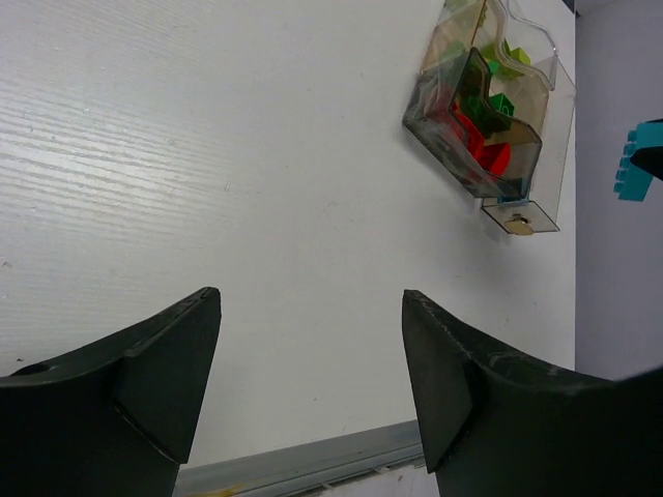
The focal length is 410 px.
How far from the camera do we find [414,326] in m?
0.126

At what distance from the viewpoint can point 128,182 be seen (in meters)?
0.263

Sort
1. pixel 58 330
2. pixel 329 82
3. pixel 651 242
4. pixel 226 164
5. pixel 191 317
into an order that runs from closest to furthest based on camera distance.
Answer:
1. pixel 191 317
2. pixel 58 330
3. pixel 226 164
4. pixel 329 82
5. pixel 651 242

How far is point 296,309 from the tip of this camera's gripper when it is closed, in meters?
0.195

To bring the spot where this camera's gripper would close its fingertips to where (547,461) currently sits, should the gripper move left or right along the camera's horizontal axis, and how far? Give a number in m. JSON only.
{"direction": "right", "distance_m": 0.037}

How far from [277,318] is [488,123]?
0.347 meters

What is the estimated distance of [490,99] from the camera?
49.0 cm

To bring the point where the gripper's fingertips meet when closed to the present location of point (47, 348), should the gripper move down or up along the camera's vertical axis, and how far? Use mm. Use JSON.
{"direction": "down", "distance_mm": 39}

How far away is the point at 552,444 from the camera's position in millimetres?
54

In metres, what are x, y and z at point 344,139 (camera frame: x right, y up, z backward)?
(0.019, 0.105, -0.378)

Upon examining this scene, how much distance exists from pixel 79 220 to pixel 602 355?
0.801m

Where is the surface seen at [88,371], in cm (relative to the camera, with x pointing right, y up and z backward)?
(-4.3, -2.2, -7.3)

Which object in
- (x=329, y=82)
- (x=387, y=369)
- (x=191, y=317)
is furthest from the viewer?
(x=387, y=369)

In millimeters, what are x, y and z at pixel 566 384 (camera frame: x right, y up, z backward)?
(37, -20, -62)

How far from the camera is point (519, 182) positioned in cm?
47.1

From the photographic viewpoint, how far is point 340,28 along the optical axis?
0.379 m

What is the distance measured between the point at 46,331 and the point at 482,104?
459 mm

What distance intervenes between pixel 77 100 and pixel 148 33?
0.070 m

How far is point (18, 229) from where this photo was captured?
226mm

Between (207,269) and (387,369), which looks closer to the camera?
(207,269)

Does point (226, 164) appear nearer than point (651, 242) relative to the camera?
Yes

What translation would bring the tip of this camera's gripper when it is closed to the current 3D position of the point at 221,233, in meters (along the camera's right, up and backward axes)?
(-0.071, 0.031, -0.152)

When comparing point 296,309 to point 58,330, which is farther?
point 296,309

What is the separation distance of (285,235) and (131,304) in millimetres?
128

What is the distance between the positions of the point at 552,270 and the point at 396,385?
384 mm

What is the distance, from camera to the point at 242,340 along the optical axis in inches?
12.17

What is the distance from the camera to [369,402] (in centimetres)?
38.9
